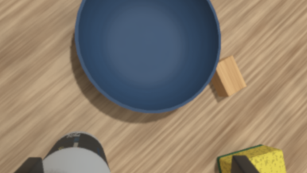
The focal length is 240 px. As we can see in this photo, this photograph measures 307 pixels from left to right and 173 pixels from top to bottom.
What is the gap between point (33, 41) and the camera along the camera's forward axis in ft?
0.831

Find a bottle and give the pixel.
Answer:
[73, 170]

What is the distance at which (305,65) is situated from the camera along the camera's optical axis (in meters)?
0.341

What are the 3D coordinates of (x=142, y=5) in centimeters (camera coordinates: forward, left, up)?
(28.0, 1.3, 9.0)

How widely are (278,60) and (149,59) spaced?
176 mm

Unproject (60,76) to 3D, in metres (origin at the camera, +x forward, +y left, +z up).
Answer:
(0.258, 0.100, 0.010)

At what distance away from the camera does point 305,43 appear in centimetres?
34.3

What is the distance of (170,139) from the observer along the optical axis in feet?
0.939

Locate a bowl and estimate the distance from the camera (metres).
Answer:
(148, 37), 0.281 metres

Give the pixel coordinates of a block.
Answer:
(227,77)

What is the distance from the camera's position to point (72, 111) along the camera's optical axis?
0.259 meters

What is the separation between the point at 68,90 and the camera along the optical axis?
26.0 cm

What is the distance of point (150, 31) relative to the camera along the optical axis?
0.283 m

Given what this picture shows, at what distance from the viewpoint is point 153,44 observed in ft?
0.927
